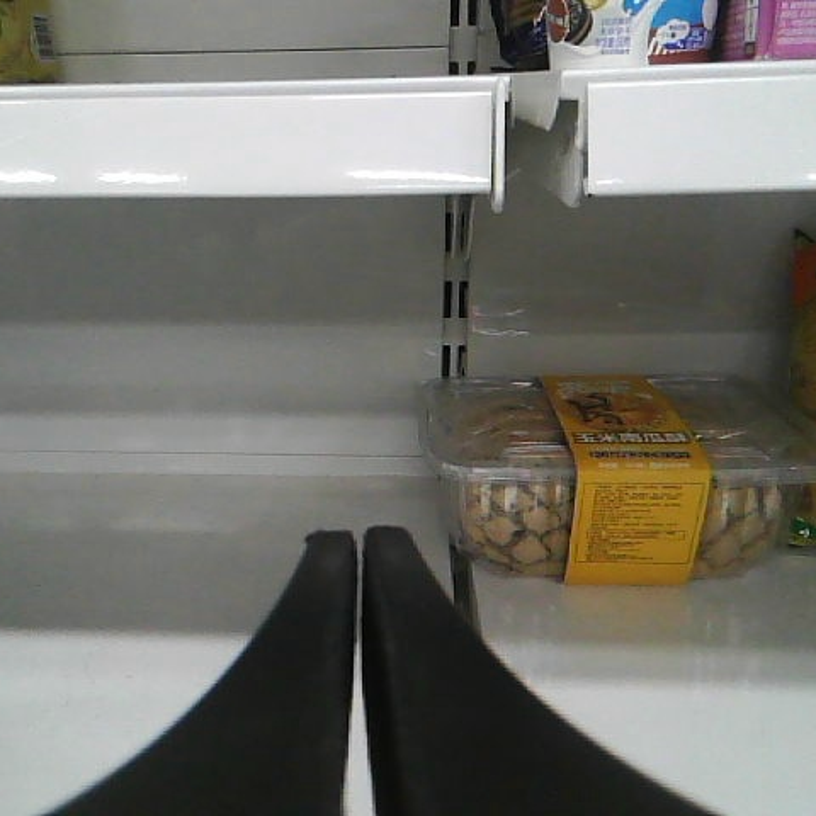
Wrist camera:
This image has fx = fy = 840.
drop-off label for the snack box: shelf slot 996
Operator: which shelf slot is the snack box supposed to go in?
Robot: it should go in shelf slot 996.
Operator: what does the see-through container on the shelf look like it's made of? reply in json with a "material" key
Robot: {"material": "clear plastic"}
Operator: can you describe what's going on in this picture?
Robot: a dark two-fingered gripper is pointing at a mostly empty white store shelf. on the right there's a clear box of cracked-looking round snacks with a yellow-orange band around it, and a bit of another package at the edge. a few more colourful packages are partly visible on the shelf above.
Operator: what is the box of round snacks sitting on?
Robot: the white shelf
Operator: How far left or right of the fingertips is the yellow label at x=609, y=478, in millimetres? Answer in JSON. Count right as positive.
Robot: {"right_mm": 146}
